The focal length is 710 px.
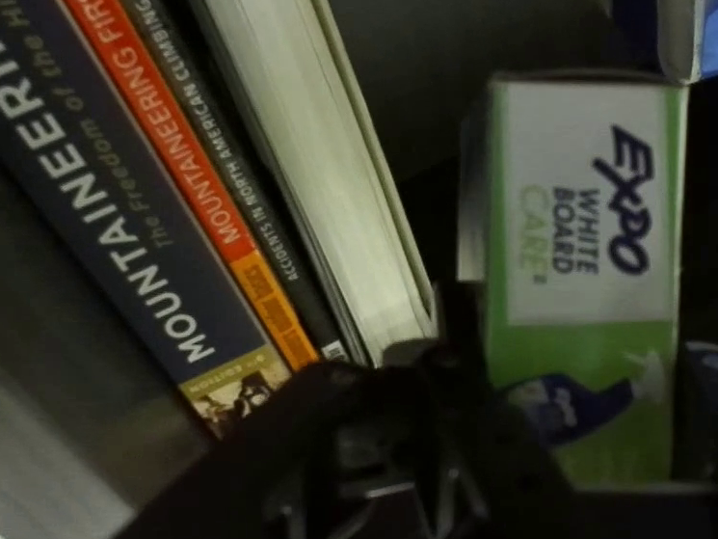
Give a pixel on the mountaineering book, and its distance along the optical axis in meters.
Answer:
[77, 166], 0.195 meters

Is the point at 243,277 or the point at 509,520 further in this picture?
the point at 243,277

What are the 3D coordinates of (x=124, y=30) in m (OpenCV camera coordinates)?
(-0.059, -0.061, 0.183)

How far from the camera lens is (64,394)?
0.519ft

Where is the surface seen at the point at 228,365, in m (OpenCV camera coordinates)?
(-0.045, 0.033, 0.250)

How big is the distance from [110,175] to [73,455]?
0.08 metres

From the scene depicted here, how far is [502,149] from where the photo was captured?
121 mm

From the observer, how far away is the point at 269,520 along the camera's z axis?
0.306 ft

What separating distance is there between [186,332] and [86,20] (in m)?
0.10

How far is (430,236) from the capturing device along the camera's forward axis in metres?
0.52

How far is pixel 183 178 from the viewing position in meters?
0.21

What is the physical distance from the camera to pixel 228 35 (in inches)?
7.58

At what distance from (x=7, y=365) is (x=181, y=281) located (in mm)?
86

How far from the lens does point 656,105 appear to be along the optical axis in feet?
0.39

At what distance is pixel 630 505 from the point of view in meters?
0.09

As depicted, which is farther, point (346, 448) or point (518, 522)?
point (346, 448)

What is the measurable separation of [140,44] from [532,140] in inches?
4.48

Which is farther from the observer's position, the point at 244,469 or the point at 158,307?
the point at 158,307

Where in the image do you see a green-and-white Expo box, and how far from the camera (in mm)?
(588, 223), 122 mm
